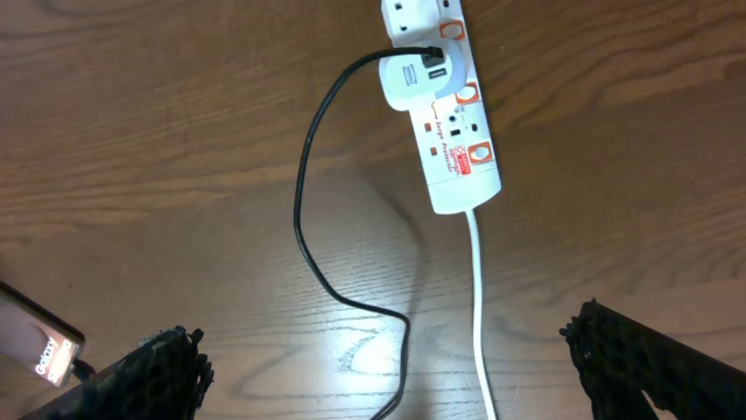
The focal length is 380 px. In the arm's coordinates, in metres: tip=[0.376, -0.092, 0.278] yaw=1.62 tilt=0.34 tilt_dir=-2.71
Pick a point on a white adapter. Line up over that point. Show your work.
White adapter: at (431, 86)
Spot straight below the gripper: (409, 210)
Offset right in the image: about 0.017 m
Offset up in the image: about 0.107 m
Image right, in the arm's axes = (cos(yaw), sin(yaw)) = (cos(1.62), sin(1.62)) = (-0.049, 0.999)
Image up, in the arm's axes = (-sin(yaw), cos(yaw)) = (-0.999, -0.049)
Move = offset right * image right + offset up * image up = 0.017 * (-0.049, 0.999) + 0.107 * (-0.999, -0.049) = (-0.108, 0.012) m
Goal = tip + move = (0.376, -0.092) + (-0.108, 0.012) = (0.268, -0.080) m
Distance to move = sqrt((-0.108)^2 + 0.012^2) = 0.109 m
Lined up to begin with (within 0.02 m)? 0.109 >= 0.02, so no
